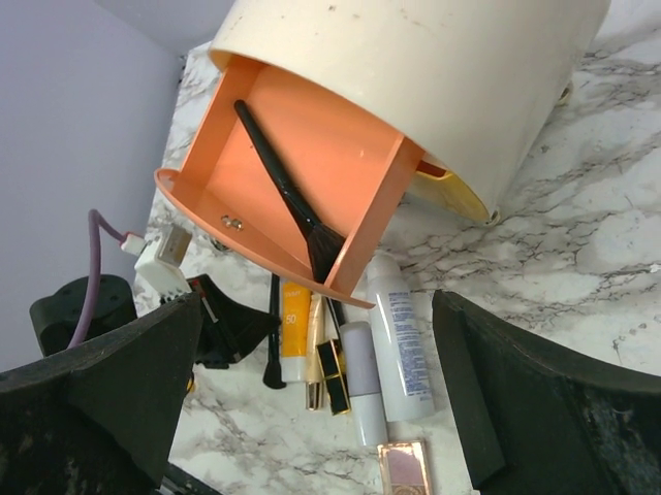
Question: After a 17 cm push forward along its pointing axis, is the end effector still shy of the brush handle at (300, 206)? True or false?
Answer: False.

Question: Lateral offset direction of the brush handle at (300, 206) relative to the TCP: left or right?
Answer: Left.

Question: Is the black brush at (324, 241) at a distance of less than 4 cm from the tips of the gripper fingers? True or false?
Answer: False.

